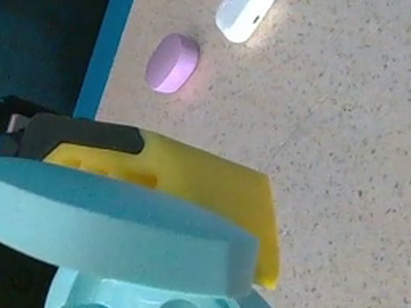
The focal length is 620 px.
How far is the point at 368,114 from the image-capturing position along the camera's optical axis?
0.42 meters

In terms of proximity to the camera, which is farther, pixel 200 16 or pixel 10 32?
pixel 10 32

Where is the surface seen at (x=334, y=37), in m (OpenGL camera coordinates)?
(0.092, 0.084, -0.461)

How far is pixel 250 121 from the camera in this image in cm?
51.4

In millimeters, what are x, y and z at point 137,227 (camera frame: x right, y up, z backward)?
(-9, -10, -80)

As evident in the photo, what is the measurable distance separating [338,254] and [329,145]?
78mm

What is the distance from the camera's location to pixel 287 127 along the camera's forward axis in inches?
18.94

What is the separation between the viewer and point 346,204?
1.398 ft

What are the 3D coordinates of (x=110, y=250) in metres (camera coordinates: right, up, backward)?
(-0.013, -0.013, -0.081)

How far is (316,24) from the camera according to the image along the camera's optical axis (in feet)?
1.57

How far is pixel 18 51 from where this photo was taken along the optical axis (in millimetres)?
726

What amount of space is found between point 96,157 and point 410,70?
1.048 ft

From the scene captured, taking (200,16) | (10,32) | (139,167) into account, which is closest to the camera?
(139,167)

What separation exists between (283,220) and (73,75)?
1.336ft

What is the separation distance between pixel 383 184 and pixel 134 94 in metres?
0.33

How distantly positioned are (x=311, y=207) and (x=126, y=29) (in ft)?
1.14

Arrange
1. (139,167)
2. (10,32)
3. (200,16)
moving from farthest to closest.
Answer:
(10,32) → (200,16) → (139,167)

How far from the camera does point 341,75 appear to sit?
44.9 cm

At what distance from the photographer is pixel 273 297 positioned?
1.508 ft

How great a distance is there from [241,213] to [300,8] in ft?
1.28

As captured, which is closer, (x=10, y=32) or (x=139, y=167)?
(x=139, y=167)

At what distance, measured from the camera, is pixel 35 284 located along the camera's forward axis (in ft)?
0.57
